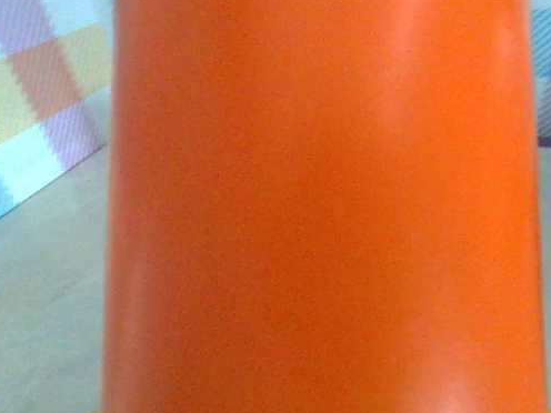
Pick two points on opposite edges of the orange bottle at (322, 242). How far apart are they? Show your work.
Physical size ≈ 5.6 cm
Edge pixels: (110, 242), (537, 242)
Size in pixels = 537 - 110 = 427 px
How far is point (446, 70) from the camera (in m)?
0.051
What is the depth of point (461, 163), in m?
0.050
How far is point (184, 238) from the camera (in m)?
0.051
